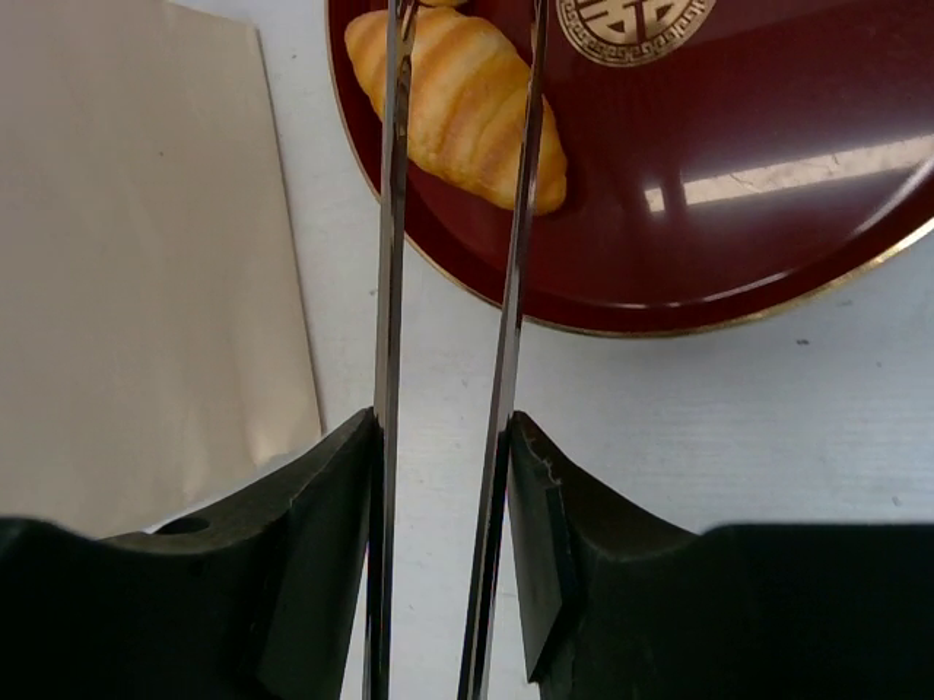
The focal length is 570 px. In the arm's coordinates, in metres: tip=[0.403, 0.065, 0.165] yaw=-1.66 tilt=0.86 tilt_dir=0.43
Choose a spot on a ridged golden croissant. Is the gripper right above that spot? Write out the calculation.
Ridged golden croissant: pixel (469, 72)
Going straight down, the gripper lands at: (610, 347)
Gap right in the picture ≈ -0.051 m
Gap up in the picture ≈ 0.120 m
Picture right, in the arm's axes = (cos(yaw), sin(yaw)) = (cos(-1.66), sin(-1.66)) = (-0.089, -0.996)
Picture up, in the arm's axes = (-sin(yaw), cos(yaw)) = (0.996, -0.089)
Move = gap right × picture right + gap up × picture up = -0.051 × (-0.089, -0.996) + 0.120 × (0.996, -0.089) = (0.124, 0.040) m
Target = tip + move = (0.403, 0.065) + (0.124, 0.040) = (0.527, 0.105) m
Length of the move = √(0.124² + 0.040²) = 0.130 m
Lined up (within 0.02 m)? 0.130 ≥ 0.02, so no
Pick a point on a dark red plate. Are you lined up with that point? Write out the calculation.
Dark red plate: pixel (747, 156)
Going straight down, the gripper lands at: (610, 347)
Gap right in the picture ≈ 0.055 m
Gap up in the picture ≈ 0.084 m
Picture right, in the arm's axes = (cos(yaw), sin(yaw)) = (cos(-1.66), sin(-1.66)) = (-0.089, -0.996)
Picture up, in the arm's axes = (-sin(yaw), cos(yaw)) = (0.996, -0.089)
Move = gap right × picture right + gap up × picture up = 0.055 × (-0.089, -0.996) + 0.084 × (0.996, -0.089) = (0.079, -0.062) m
Target = tip + move = (0.403, 0.065) + (0.079, -0.062) = (0.482, 0.003) m
Length of the move = √(0.079² + (-0.062)²) = 0.100 m
Lined up (within 0.02 m)? 0.100 ≥ 0.02, so no
